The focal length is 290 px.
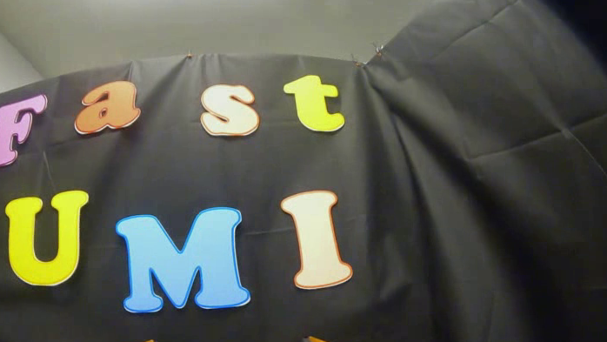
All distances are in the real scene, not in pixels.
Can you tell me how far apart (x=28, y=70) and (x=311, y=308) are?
2.937 meters

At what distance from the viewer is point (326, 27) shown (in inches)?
79.69

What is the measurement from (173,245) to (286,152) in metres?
0.455

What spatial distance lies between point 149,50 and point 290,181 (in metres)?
2.061

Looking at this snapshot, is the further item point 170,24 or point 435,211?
point 170,24

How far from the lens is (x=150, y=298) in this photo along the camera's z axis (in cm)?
55.9

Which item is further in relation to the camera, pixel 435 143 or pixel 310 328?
pixel 435 143

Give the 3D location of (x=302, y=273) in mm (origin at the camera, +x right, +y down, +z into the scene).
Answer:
(5, 302, 694)

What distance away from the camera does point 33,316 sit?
15.33 inches

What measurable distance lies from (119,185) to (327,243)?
614 mm

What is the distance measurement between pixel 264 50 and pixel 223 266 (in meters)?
2.167

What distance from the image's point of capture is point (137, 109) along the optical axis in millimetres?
747

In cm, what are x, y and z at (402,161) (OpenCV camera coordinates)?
(34.6, -5.1, 93.8)

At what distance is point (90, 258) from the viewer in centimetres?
54.2

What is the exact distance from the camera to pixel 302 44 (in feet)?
7.201

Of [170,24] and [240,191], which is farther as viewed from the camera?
[170,24]

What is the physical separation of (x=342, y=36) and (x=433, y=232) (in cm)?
201.8

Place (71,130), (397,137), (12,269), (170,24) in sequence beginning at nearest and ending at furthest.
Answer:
(12,269)
(71,130)
(397,137)
(170,24)

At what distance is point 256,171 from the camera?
80.4 centimetres

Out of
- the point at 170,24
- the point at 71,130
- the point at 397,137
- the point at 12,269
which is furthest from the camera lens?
the point at 170,24

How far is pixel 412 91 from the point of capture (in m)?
0.949

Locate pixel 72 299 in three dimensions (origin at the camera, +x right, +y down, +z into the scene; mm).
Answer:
(-595, 364, 470)

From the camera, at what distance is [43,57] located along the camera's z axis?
4.765 feet
